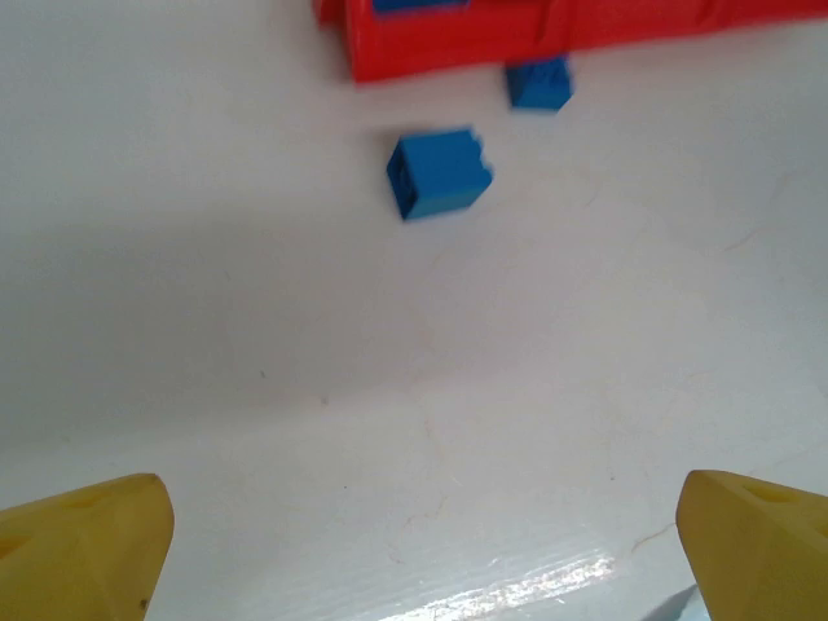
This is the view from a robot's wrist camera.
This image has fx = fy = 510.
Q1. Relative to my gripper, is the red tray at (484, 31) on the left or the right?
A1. right

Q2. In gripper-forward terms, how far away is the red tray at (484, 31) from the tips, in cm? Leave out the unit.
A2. 22.0

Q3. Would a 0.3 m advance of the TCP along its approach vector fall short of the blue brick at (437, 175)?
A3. Nope

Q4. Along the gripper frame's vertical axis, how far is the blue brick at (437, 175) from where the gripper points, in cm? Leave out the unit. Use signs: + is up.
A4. 2.6

